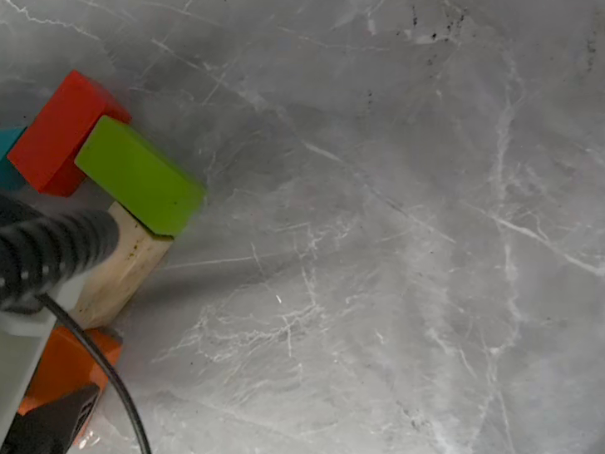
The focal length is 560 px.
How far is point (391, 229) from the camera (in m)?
0.283
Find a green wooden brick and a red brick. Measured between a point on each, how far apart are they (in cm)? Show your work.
Green wooden brick: at (121, 162), depth: about 28.9 cm
Red brick: at (44, 151), depth: about 30.2 cm
Offset in the image plane: about 4.5 cm
Depth offset = 30.2 - 28.9 = 1.3 cm
Total distance = sqrt(offset in the image plane^2 + depth offset^2) = sqrt(4.5^2 + 1.3^2) = 4.7 cm
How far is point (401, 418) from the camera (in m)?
0.278
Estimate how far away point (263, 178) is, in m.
0.301
